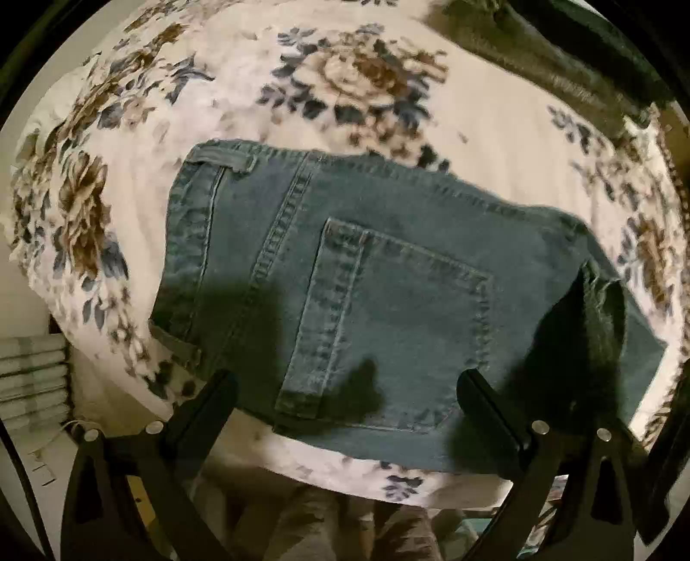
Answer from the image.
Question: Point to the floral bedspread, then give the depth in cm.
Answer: x=496, y=130, 19.0 cm

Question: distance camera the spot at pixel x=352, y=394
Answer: 19.2 cm

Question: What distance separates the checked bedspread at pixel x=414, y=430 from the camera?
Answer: No checked bedspread in view

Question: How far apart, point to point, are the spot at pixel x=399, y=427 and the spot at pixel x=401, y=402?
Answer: 2.4 cm

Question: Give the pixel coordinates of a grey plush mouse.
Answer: Not in the image

